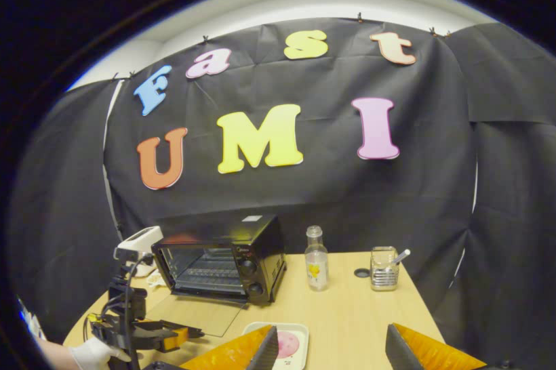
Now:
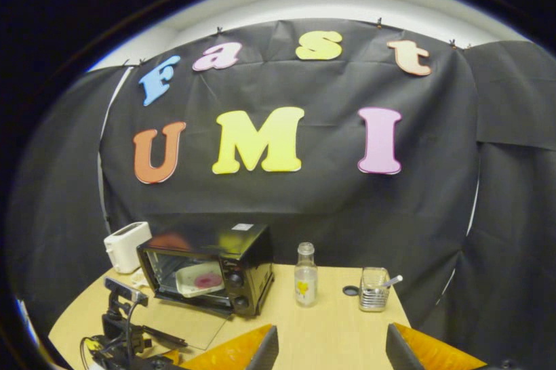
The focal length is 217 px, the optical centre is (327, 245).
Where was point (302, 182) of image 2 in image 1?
[305, 174]
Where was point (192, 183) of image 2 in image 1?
[199, 184]
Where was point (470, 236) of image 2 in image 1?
[475, 213]
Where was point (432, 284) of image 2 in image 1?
[443, 266]
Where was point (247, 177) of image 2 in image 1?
[253, 173]
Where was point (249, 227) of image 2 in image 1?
[258, 218]
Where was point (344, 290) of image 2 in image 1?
[356, 273]
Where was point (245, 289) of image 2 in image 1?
[258, 276]
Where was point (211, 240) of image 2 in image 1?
[222, 231]
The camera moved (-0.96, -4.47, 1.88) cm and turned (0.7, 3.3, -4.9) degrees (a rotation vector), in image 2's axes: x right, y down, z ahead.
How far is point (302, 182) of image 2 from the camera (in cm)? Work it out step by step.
In image 1: (305, 174)
Lens distortion: too large to triangulate
Estimated depth ≈ 74.9 cm
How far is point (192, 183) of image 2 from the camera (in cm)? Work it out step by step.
In image 1: (199, 184)
Lens distortion: too large to triangulate
Estimated depth ≈ 70.4 cm
